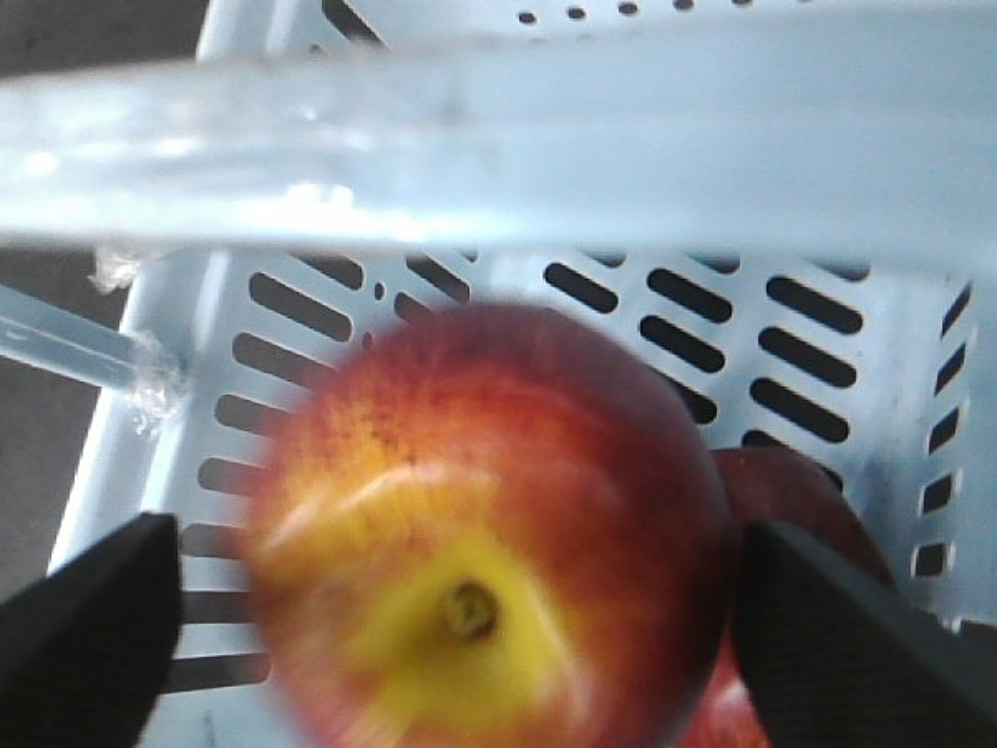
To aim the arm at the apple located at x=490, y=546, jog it 0 centimeters right and 2 centimeters up.
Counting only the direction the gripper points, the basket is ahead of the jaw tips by 15 centimeters.
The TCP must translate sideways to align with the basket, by 12 centimeters right.
